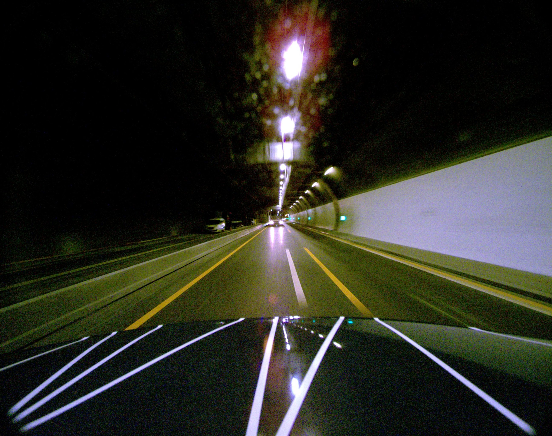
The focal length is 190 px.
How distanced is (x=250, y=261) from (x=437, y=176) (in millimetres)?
7572

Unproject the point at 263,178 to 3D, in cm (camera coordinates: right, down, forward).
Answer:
(-228, -670, 3153)

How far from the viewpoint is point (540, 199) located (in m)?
4.42

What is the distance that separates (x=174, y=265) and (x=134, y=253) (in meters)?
6.44

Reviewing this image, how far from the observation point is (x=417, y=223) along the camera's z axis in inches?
329

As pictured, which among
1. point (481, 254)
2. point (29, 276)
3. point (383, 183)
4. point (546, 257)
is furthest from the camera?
point (383, 183)

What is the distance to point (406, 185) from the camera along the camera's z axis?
871 centimetres

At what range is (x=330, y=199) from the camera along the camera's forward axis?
2101cm

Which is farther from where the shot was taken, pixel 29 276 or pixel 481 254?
pixel 29 276

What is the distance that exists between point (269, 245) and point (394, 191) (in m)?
7.55

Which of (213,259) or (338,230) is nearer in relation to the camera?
(213,259)

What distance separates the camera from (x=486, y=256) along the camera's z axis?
541 cm

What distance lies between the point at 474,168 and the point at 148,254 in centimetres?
1365

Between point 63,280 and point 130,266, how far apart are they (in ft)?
6.10

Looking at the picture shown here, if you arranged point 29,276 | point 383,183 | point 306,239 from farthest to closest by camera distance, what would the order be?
point 306,239
point 383,183
point 29,276

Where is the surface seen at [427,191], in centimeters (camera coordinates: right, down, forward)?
(595, -112, 768)

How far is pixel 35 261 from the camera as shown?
8.45 metres

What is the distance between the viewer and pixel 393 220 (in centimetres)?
1011

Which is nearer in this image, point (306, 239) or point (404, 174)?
point (404, 174)

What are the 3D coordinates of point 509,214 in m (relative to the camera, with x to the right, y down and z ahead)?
(6.03, -0.15, 5.04)

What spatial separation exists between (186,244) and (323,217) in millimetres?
18031

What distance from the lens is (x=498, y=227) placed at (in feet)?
17.3

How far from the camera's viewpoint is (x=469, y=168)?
5.83 m
